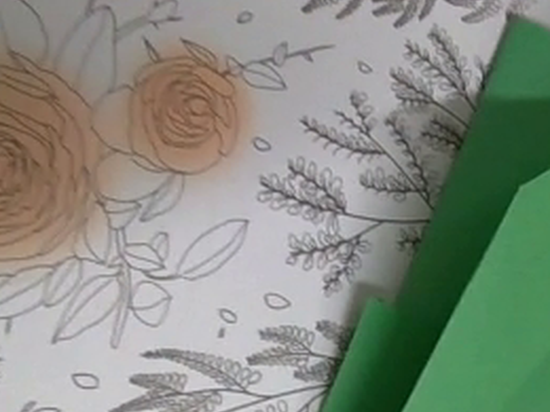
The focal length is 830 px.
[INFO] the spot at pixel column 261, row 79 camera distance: 19.5 centimeters
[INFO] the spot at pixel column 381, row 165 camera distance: 21.3 centimeters
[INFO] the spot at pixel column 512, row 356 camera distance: 20.6 centimeters
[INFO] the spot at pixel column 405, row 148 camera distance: 21.8 centimeters
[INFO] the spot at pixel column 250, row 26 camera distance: 19.4 centimeters
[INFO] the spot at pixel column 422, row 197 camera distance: 22.0 centimeters
